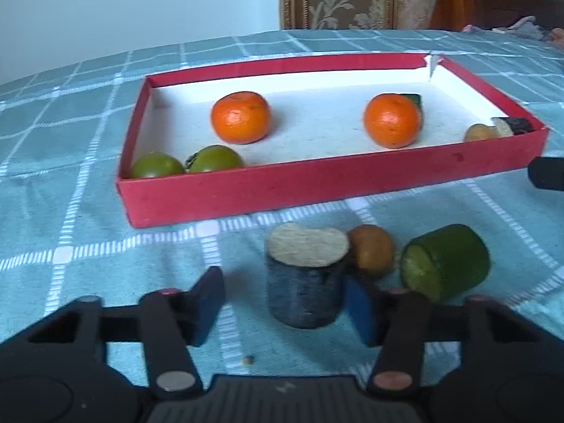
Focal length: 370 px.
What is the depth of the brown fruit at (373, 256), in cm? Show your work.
Actual size ≈ 2.6 cm
Opposite edges: (368, 224), (377, 278)
Apparent size = sqrt((377 - 368)^2 + (278 - 224)^2) = 55 px
Distance from the camera = focal length * actual size / apparent size = 370 * 2.6 / 55 = 17.5 cm
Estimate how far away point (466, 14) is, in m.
1.038
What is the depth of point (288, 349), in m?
0.143
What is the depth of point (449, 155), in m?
0.221
